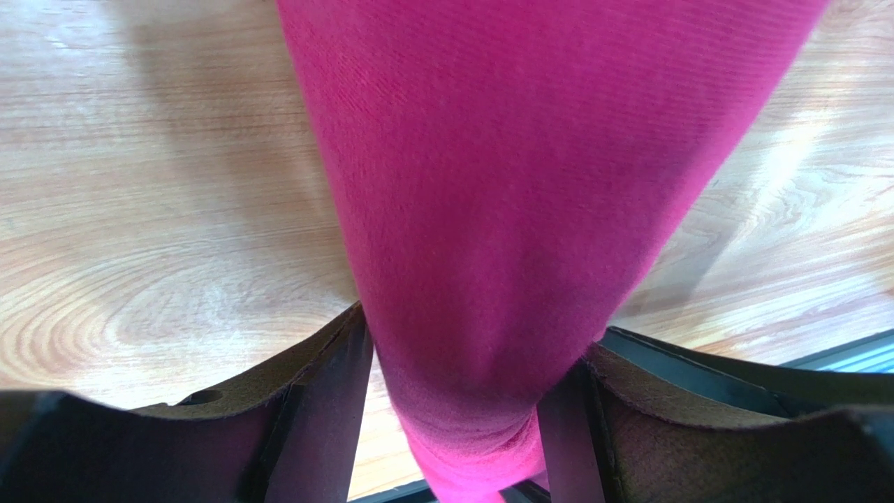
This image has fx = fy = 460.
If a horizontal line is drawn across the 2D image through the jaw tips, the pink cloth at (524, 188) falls above it.
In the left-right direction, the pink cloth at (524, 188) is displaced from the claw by 0.017 meters right.
